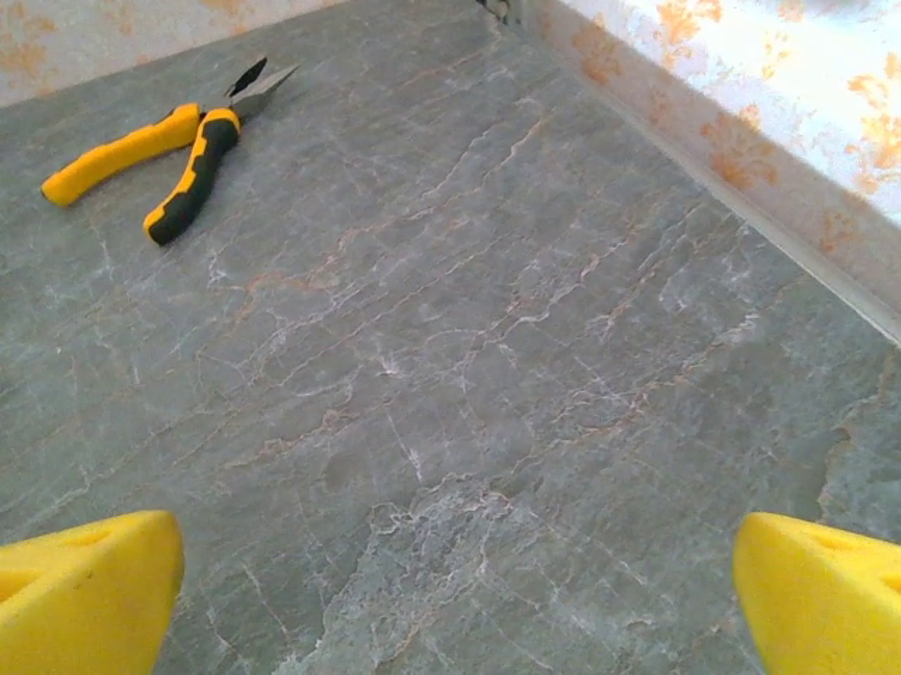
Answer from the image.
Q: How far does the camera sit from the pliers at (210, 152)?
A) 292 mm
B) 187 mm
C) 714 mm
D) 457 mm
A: A)
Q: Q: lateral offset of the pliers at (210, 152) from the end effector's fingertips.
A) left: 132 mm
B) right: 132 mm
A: A)
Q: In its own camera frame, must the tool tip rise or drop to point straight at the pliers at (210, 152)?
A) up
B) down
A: A)
